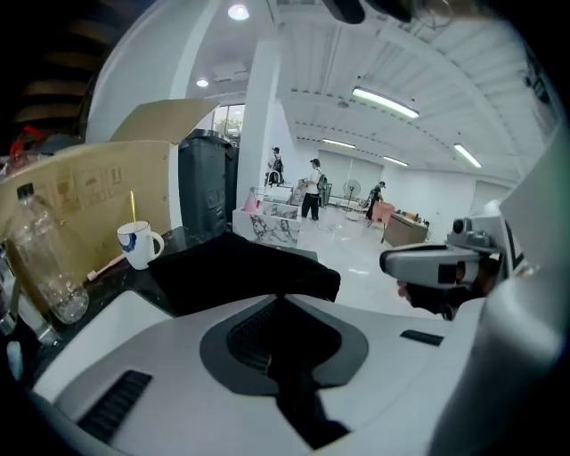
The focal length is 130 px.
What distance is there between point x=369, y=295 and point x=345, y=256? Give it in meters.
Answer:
0.840 m
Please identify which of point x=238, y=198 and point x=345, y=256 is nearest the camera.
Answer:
point x=238, y=198
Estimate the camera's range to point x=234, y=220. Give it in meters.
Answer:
0.864 m
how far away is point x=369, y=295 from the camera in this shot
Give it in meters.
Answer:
1.450 m
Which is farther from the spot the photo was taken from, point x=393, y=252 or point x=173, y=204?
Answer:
point x=173, y=204
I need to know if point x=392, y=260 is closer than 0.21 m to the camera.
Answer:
yes
